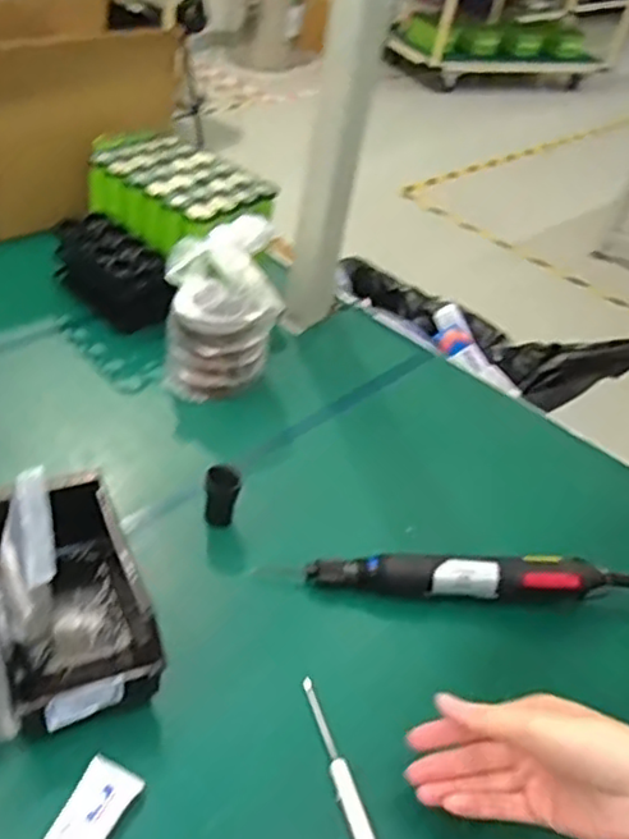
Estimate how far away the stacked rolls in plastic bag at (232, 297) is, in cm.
80.0
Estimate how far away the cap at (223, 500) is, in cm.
66.0
